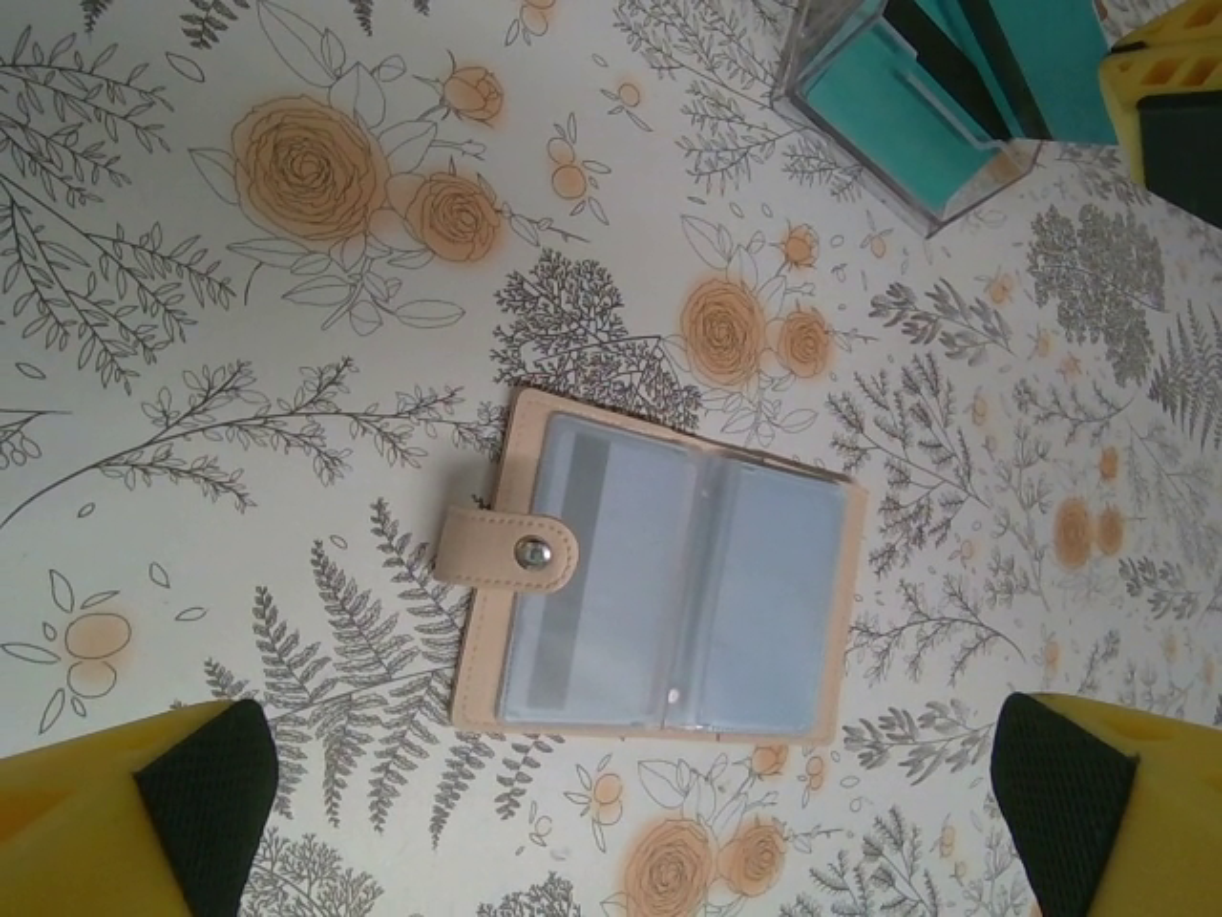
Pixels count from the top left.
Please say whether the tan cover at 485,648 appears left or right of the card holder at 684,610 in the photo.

Left.

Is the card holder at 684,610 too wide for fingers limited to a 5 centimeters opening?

Yes.

